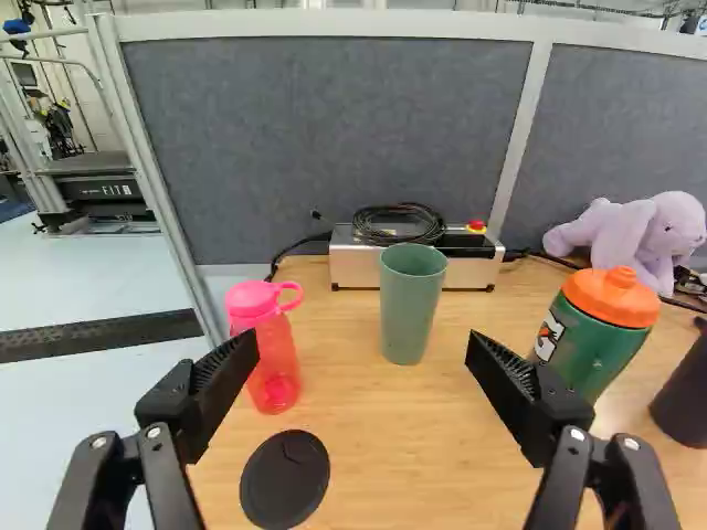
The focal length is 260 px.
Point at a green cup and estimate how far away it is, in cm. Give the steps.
Position in the image: (413, 267)
Edges: (413, 244), (413, 363)
Apparent size = 363 − 244 = 119 px
Actual size ≈ 17.4 cm
Depth = focal length × actual size / apparent size = 260 × 17.4 / 119 = 38.0 cm
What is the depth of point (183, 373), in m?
0.125
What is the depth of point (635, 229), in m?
0.484
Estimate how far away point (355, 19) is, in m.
0.474
